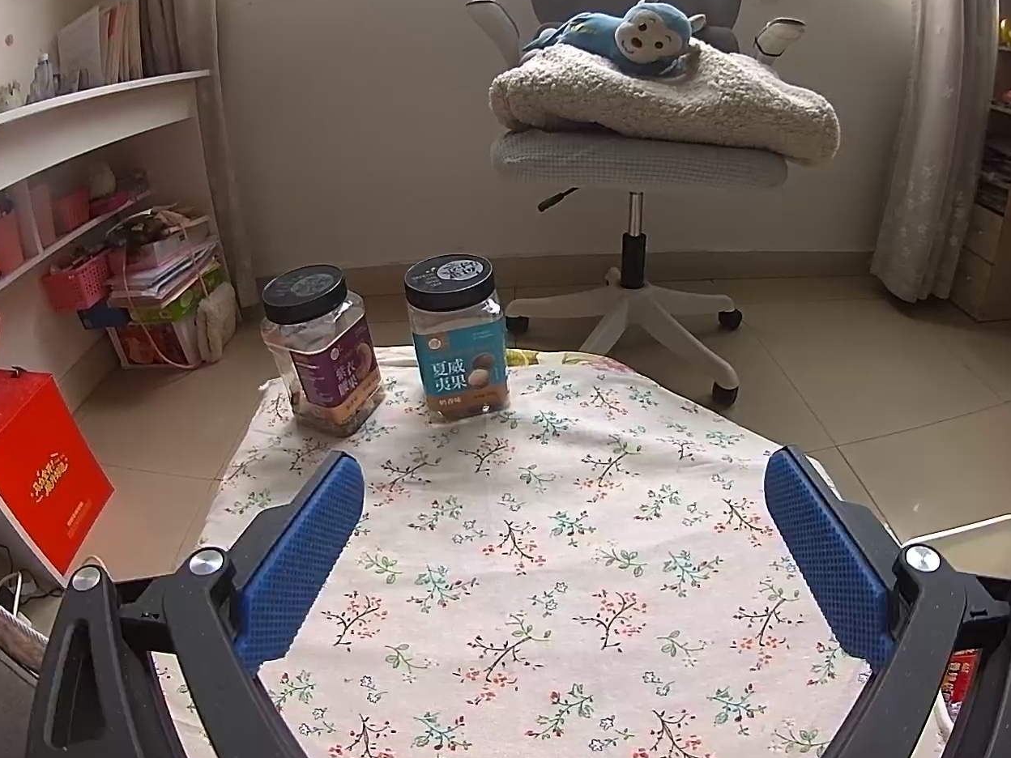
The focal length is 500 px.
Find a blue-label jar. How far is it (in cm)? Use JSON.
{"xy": [458, 341], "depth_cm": 48.7}
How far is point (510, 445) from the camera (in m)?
0.497
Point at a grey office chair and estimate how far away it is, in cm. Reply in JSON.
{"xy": [640, 171], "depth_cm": 70.1}
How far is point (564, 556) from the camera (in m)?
0.381
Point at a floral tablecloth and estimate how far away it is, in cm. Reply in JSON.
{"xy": [543, 559], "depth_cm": 37.7}
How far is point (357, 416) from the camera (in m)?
0.514
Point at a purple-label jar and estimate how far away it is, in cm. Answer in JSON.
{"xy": [322, 349], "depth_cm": 45.1}
